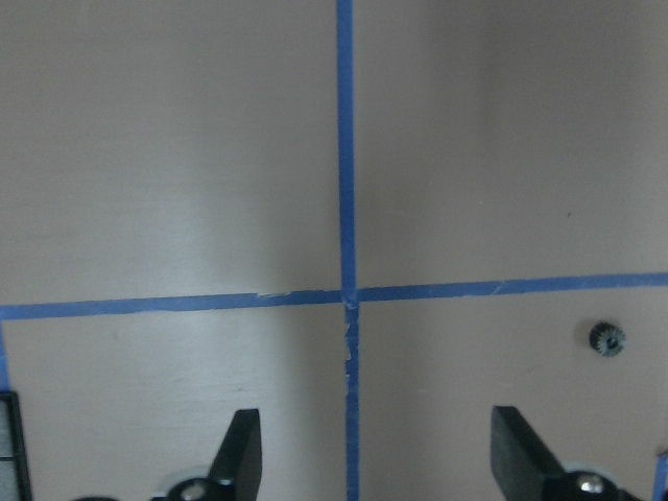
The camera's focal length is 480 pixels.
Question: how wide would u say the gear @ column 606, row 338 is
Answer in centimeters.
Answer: ~2.4 cm

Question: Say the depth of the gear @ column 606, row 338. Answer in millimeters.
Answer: ~323 mm

